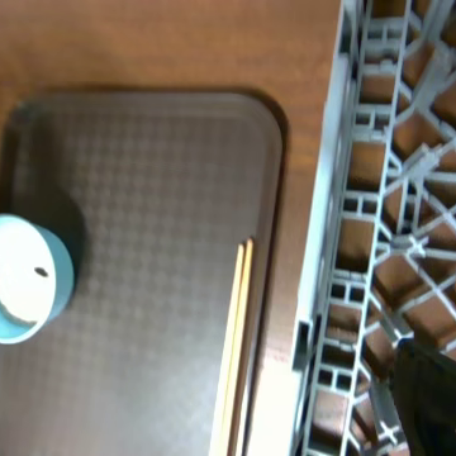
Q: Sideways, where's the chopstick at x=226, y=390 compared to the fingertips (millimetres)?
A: right: 32 mm
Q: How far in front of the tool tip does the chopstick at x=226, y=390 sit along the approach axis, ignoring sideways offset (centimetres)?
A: approximately 19.0 cm
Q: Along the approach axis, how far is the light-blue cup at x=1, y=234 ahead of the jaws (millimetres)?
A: approximately 299 mm
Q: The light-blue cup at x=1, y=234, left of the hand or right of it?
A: left
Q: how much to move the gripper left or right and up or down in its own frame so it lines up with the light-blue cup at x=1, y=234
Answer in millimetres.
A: left: 189 mm, down: 108 mm
